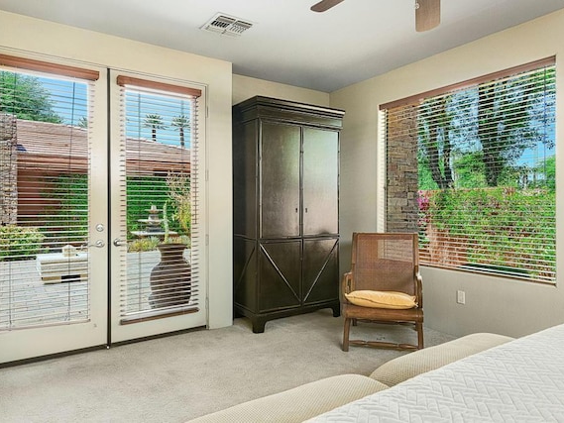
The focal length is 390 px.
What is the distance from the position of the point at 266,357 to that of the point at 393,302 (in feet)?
3.72

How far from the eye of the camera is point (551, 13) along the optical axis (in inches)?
118

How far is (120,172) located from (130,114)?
0.53 metres

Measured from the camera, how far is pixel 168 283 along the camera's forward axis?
12.1ft

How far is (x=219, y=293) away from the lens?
3.98 m

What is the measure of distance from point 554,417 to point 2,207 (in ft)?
11.3

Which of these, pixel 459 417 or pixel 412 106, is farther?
pixel 412 106

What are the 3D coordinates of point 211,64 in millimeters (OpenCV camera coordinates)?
(-701, -1461, 3917)

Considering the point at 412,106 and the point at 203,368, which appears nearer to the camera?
the point at 203,368

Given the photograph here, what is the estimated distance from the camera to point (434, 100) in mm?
3936

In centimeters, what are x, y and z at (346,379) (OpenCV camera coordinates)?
(27, 70, 163)

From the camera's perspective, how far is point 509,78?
11.0 feet

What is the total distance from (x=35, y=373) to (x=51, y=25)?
8.74 feet

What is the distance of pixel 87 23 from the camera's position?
3145 mm

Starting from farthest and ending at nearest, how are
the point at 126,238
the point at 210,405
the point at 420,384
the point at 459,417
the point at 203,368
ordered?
the point at 126,238 → the point at 203,368 → the point at 210,405 → the point at 420,384 → the point at 459,417

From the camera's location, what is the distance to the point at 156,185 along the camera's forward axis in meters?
3.61

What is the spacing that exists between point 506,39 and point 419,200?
161 centimetres

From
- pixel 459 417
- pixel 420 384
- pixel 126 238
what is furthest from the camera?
pixel 126 238

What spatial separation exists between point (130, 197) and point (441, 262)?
9.88 feet

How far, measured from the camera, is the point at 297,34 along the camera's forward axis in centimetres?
335

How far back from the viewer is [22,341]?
3.02m

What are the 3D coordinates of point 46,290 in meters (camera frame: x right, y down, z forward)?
(-1.87, 0.63, 3.12)

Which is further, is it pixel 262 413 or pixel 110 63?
pixel 110 63
